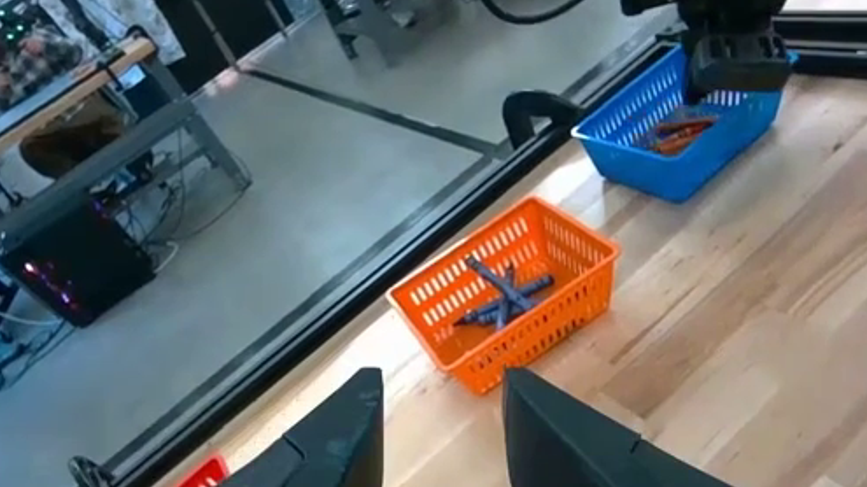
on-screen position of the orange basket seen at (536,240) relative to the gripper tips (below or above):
above
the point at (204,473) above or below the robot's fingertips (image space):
below
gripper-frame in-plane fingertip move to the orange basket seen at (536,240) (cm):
right: 10.9 and down: 6.5
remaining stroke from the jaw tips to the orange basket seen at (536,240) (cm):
38.6
